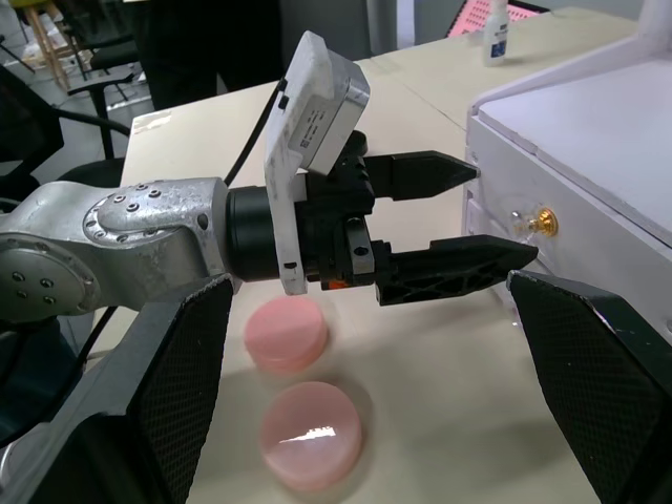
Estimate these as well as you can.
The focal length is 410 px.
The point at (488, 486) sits 19.2 cm from the camera.
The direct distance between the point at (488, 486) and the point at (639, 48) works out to 25.4 cm.
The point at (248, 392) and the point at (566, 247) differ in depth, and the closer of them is the point at (566, 247).
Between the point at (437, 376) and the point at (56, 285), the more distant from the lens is the point at (437, 376).
